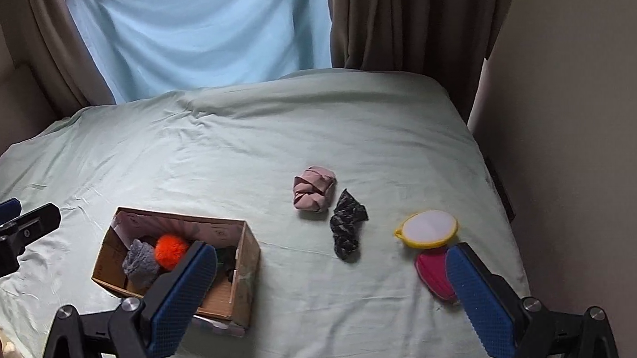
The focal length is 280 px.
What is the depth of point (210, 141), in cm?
69.9
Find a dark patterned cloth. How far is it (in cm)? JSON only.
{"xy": [347, 225], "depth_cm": 46.8}
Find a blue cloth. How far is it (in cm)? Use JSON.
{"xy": [203, 10], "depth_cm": 86.1}
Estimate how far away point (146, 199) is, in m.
0.578
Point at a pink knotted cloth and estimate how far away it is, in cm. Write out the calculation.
Location: (314, 191)
Edge pixels: (293, 187), (334, 192)
Span in the image = sqrt((334 - 293)^2 + (192 - 187)^2) = 41 px
Actual span: about 8.3 cm
Depth = focal length * actual span / span in the image = 280 * 8.3 / 41 = 56.7 cm
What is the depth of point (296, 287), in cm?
43.5
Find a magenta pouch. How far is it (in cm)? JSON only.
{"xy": [433, 271], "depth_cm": 39.5}
